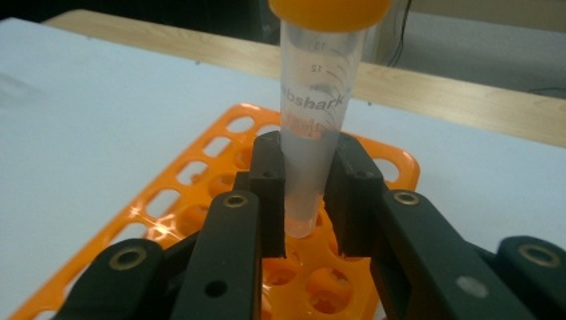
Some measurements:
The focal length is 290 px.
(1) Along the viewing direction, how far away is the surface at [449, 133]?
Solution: Around 23 centimetres
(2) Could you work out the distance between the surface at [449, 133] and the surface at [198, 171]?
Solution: Around 19 centimetres
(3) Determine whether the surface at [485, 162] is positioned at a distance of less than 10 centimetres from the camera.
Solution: Nope
